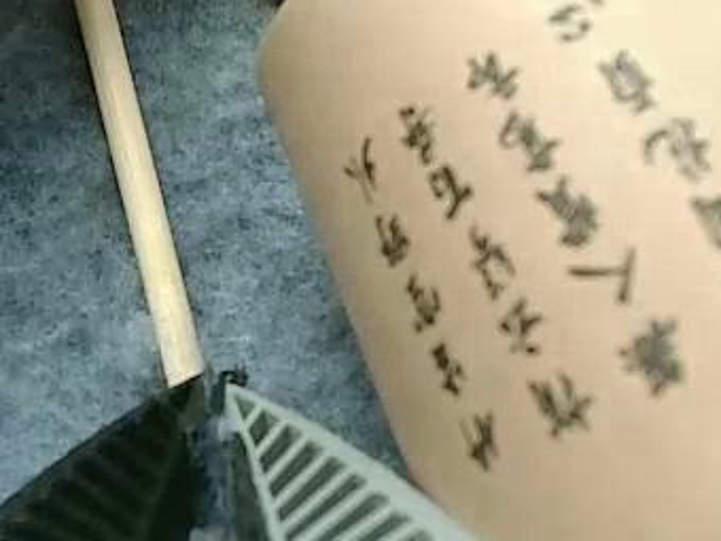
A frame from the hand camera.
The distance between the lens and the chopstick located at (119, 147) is 5 inches.
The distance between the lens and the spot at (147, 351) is 5 inches.
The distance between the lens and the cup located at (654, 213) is 3 inches.
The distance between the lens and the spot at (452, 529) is 4 inches.
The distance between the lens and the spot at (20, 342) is 5 inches.
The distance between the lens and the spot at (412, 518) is 4 inches.
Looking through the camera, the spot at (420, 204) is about 3 inches away.
